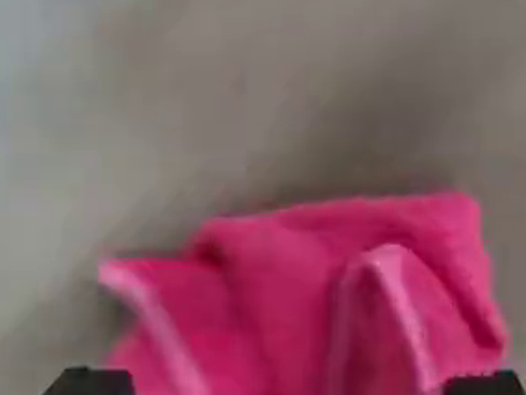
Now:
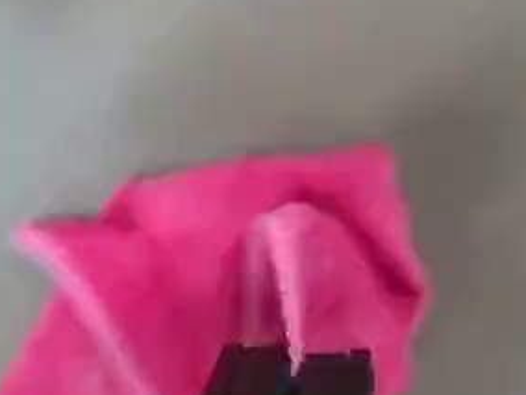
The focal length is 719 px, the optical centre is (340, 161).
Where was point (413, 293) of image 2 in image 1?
[497, 345]
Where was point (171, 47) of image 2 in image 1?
[269, 82]
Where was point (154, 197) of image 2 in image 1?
[246, 235]
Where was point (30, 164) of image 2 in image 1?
[117, 193]
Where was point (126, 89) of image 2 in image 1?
[221, 122]
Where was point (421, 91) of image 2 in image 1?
[506, 139]
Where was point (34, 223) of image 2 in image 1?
[116, 254]
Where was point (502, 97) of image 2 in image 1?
out of view
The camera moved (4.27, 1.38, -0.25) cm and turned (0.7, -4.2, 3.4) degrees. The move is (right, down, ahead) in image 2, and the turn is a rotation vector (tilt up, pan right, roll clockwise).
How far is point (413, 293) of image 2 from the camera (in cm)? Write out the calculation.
In image 1: (497, 345)
Lens distortion: small
With the camera's turn undone = (497, 345) rotated by (-0.7, 4.2, -3.4) degrees = (565, 347)
Disparity in x = 565 − 413 = 152 px
Pixels from centre = 565 − 340 = 225 px
Depth = (focal length × move right − pixels from centre × move ahead) ÷ disparity = (719 × 4.27 − 225 × (-0.25)) ÷ 152 = (3070.13 − (-56.25)) ÷ 152 = 3126.38 ÷ 152 = 20.6 cm
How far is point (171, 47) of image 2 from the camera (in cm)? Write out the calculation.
In image 1: (269, 82)
Lens distortion: small
With the camera's turn undone = (269, 82) rotated by (-0.7, 4.2, -3.4) degrees = (318, 94)
Disparity in x = 318 − 171 = 147 px
Pixels from centre = 318 − 340 = -22 px
Depth = (focal length × move right − pixels from centre × move ahead) ÷ disparity = (719 × 4.27 − (-22) × (-0.25)) ÷ 147 = (3070.13 − 5.5) ÷ 147 = 3064.63 ÷ 147 = 20.8 cm
